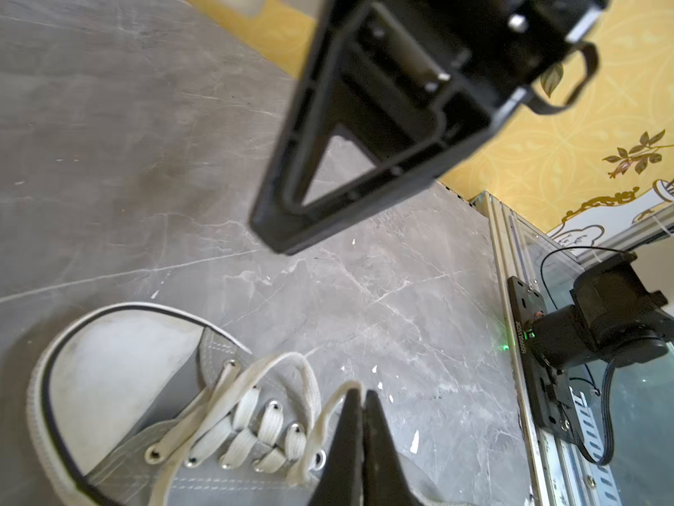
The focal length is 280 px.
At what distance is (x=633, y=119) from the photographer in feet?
1.38

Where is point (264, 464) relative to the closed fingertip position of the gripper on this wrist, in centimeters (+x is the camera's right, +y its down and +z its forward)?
(-4.2, 5.0, 4.9)

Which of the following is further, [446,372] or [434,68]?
[446,372]

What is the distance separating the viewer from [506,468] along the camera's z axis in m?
0.26

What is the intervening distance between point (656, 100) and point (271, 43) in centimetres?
63.3

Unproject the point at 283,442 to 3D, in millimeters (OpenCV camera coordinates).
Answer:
(-27, 90, 149)

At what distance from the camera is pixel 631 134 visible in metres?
0.43

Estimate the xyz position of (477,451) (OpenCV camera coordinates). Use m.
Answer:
(0.130, 0.171, 0.255)

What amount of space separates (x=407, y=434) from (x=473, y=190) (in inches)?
19.47

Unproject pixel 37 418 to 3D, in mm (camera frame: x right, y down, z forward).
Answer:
(-129, 66, 134)

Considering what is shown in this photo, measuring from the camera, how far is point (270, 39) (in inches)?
19.60

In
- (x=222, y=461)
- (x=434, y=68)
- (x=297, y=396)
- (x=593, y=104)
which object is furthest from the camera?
(x=593, y=104)

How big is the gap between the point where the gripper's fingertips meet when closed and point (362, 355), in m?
0.16

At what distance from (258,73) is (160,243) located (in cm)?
29.7

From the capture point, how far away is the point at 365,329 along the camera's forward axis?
26.8 centimetres

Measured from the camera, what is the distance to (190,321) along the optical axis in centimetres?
17.5

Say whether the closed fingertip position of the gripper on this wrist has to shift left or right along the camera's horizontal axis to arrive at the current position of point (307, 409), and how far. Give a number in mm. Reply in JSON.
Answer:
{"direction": "left", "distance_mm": 23}

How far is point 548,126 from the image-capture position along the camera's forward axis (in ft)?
1.52

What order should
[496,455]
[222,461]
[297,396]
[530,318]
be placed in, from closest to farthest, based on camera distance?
1. [222,461]
2. [297,396]
3. [496,455]
4. [530,318]

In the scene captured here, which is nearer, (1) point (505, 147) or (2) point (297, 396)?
(2) point (297, 396)

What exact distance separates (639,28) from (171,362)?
642 mm

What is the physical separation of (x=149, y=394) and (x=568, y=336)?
1.345ft

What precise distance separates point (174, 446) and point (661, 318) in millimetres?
400

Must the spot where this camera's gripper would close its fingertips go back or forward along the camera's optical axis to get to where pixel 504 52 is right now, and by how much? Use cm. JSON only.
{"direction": "back", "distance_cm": 1.8}

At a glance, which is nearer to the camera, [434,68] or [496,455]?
[434,68]

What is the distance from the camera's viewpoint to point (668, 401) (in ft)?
1.54

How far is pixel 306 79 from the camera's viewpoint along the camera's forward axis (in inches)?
3.32
